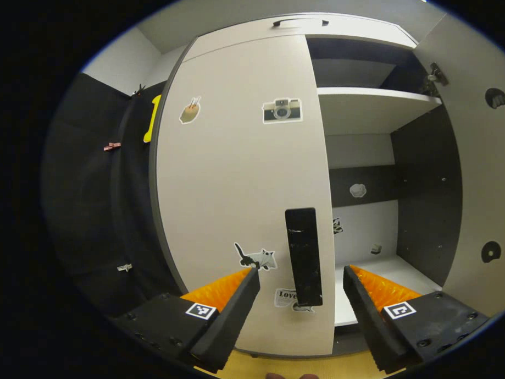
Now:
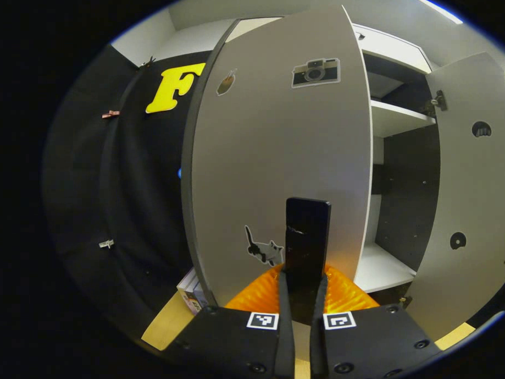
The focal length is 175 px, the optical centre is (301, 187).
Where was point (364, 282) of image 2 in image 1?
hidden
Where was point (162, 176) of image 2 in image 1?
hidden
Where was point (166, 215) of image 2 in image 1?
hidden
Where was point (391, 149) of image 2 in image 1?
[400, 145]
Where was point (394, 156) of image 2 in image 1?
[405, 152]
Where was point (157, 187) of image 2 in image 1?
hidden
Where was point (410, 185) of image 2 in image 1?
[428, 184]
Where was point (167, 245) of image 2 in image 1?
hidden
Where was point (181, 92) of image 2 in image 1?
hidden
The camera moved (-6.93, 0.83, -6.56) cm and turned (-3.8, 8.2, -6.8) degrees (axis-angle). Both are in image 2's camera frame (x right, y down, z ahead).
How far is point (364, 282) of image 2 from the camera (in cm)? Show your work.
In image 1: hidden, so can't triangulate
Estimated depth ~ 36.6 cm
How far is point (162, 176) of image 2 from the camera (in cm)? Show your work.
In image 1: hidden, so can't triangulate
Estimated depth ~ 58.2 cm
